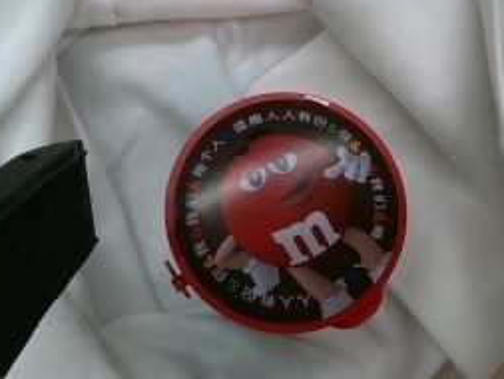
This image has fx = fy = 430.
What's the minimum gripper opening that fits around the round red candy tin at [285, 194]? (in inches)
2.5
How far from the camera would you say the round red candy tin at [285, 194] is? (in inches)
4.5
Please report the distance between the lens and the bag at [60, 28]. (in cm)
16.5
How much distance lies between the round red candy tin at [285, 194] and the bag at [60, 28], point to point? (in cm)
11.5
